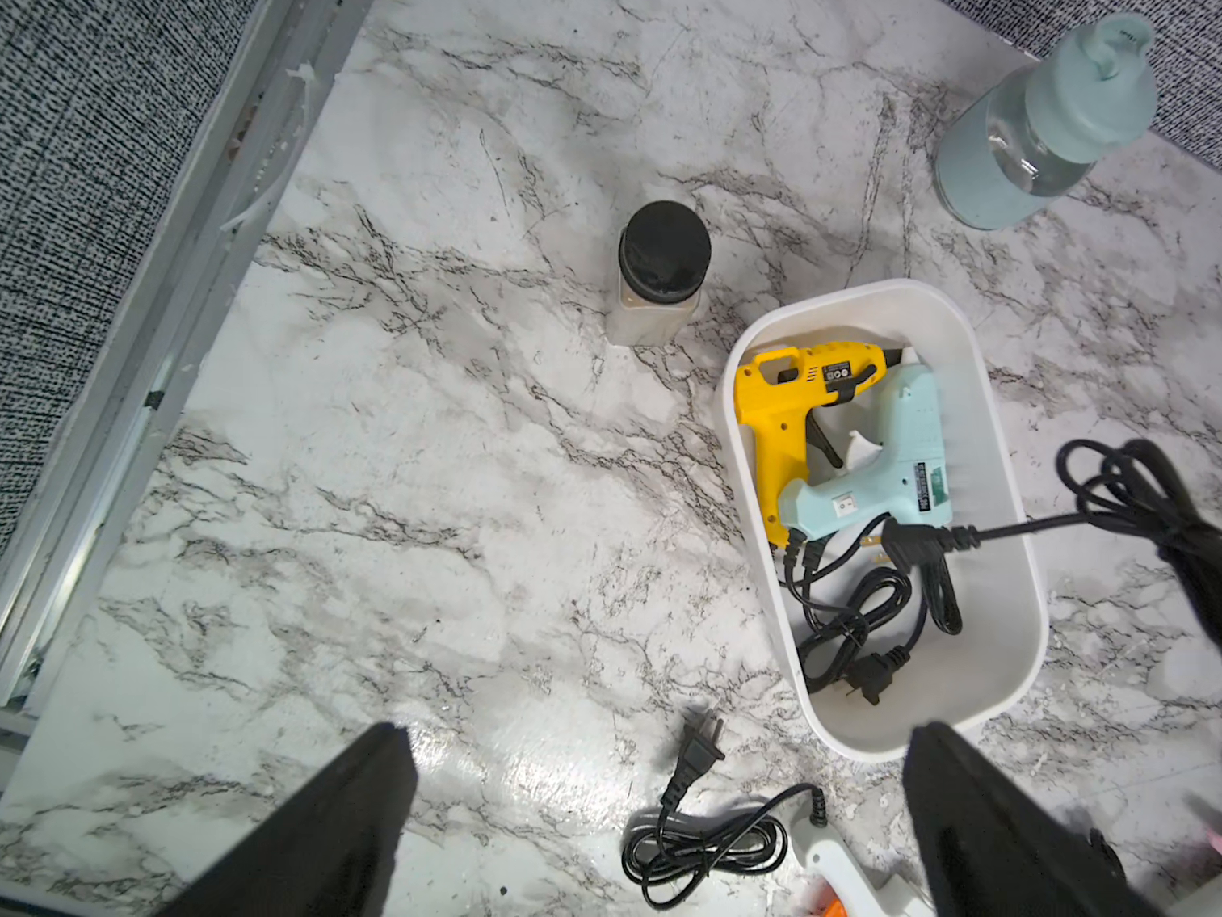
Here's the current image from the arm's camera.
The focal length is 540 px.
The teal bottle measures 7.2 cm across.
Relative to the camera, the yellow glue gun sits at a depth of 33.0 cm.
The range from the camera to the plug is 32.3 cm.
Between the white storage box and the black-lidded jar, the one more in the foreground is the black-lidded jar.
